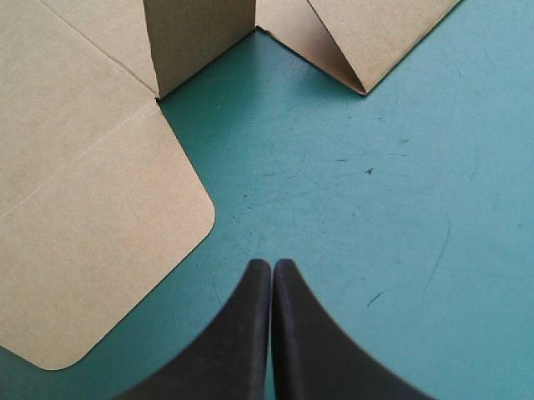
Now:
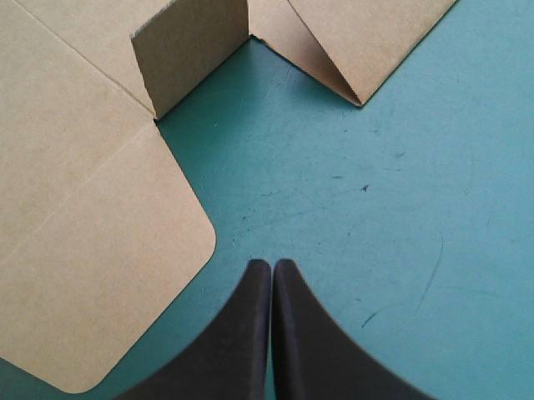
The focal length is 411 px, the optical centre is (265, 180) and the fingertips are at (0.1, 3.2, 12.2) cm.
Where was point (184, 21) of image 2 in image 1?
out of view
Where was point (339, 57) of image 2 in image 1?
[345, 43]
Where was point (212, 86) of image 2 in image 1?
[216, 71]
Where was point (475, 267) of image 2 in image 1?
[482, 249]
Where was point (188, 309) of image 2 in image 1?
[182, 283]
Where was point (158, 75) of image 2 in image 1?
[166, 46]
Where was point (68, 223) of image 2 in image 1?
[60, 195]
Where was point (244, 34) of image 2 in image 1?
[251, 24]
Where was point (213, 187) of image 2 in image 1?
[213, 165]
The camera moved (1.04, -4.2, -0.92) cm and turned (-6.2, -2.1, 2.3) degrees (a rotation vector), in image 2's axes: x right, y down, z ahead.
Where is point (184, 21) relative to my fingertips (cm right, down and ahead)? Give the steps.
In image 1: out of view, so can't triangulate
Depth by eye ≈ 23.6 cm
Right of the camera = (x - centre x) · depth / focal length = (184 - 265) · 23.6 / 411 = -4.7 cm
Down from the camera = (y - centre y) · depth / focal length = (21 - 180) · 23.6 / 411 = -9.1 cm
Offset = (right, down, depth) - fingertips = (-4.7, -9.1, 23.6) - (0.1, 3.2, 12.2) = (-4.8, -12.3, 11.4) cm
Between the fingers? no
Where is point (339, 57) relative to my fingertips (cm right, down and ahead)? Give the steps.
In image 1: (345, 43)
Lens distortion: small
Without the rotation = (345, 43) rotated by (6.2, 2.1, -2.3) degrees = (358, -13)
Parallax in y = -13 - 57 = -70 px
Pixels from centre = -13 - 180 = -193 px
Depth = (focal length · move down - pixels from centre · move ahead) / parallax = (411 · (-4.2) - (-193) · (-0.92)) / (-70) = (-1726.2 - 177.56) / (-70) = -1903.76 / (-70) = 27.2 cm
Right of the camera = (x - centre x) · depth / focal length = (339 - 265) · 27.2 / 411 = 4.9 cm
Down from the camera = (y - centre y) · depth / focal length = (57 - 180) · 27.2 / 411 = -8.1 cm
Offset = (right, down, depth) - fingertips = (4.9, -8.1, 27.2) - (0.1, 3.2, 12.2) = (4.8, -11.3, 15.0) cm
Between the fingers? no
